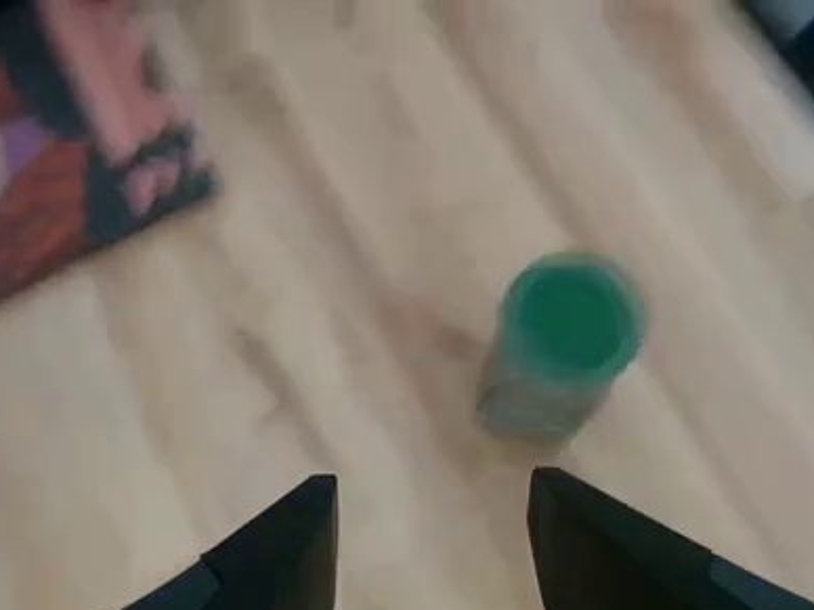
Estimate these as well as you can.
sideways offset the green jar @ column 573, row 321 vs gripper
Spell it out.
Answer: Right: five centimetres
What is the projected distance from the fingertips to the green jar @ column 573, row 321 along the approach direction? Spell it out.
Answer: Eleven centimetres
